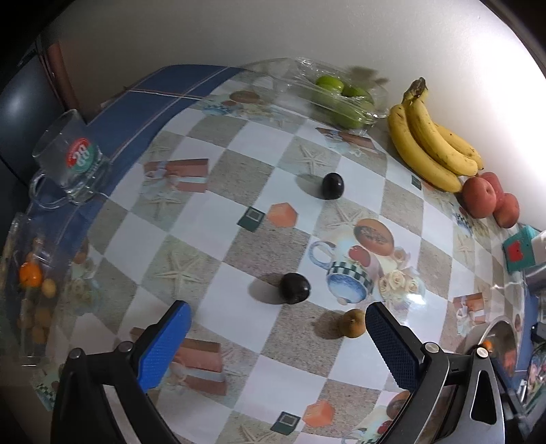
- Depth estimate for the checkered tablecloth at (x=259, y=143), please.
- 24.4 cm
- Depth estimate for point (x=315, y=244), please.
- 20.5 cm
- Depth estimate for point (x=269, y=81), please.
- 31.9 cm
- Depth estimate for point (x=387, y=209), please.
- 22.8 cm
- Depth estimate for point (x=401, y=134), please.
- 23.9 cm
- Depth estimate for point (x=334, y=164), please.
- 24.3 cm
